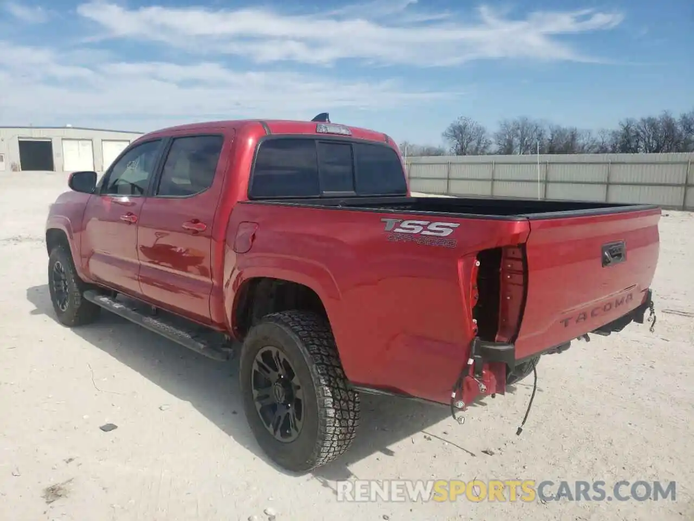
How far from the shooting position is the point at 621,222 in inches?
120

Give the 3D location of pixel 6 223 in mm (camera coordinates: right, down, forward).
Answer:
(-9151, -997, 14922)

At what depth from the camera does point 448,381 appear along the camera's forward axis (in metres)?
2.49

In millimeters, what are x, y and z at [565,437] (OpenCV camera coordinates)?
(1441, 1169, 3670)

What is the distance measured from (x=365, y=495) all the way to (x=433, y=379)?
0.98 m

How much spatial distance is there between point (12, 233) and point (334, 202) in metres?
11.9

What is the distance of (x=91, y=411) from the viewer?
4004 millimetres

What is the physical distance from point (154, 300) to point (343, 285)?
88.6 inches

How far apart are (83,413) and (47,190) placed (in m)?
25.8

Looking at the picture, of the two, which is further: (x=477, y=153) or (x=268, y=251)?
(x=477, y=153)

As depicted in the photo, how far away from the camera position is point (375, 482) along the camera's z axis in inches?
127

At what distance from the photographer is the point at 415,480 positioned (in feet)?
10.6

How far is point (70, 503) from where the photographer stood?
9.69ft

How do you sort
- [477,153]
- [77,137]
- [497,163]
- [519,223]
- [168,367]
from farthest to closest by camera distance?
1. [477,153]
2. [77,137]
3. [497,163]
4. [168,367]
5. [519,223]

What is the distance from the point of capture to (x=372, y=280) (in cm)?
271

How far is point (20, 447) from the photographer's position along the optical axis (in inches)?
137

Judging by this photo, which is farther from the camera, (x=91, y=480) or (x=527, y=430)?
(x=527, y=430)

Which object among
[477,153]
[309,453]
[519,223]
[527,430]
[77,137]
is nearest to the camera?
[519,223]

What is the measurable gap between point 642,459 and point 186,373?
3.47m

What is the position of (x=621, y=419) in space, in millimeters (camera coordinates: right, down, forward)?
(1916, 1110, 3877)

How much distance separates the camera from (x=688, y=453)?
11.3 feet

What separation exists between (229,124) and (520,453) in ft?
9.65
